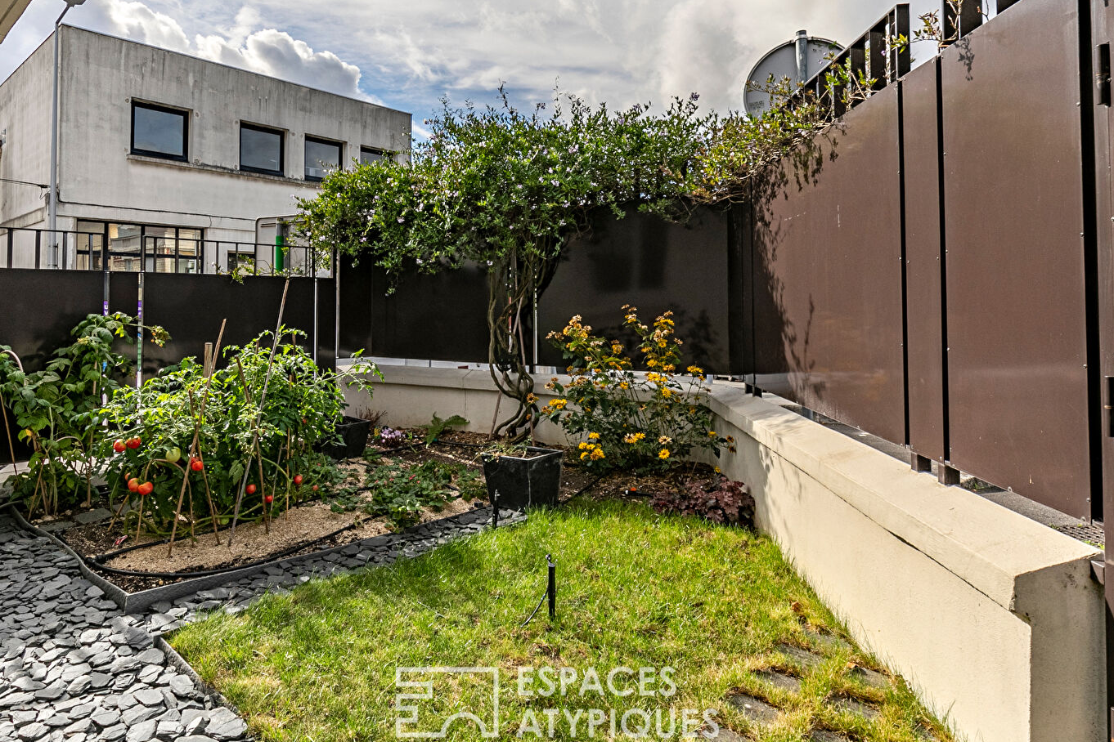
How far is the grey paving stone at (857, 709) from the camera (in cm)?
249.4
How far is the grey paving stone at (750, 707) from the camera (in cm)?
251.2
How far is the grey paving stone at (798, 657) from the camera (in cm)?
286.5
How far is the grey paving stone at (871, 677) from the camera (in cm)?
268.6
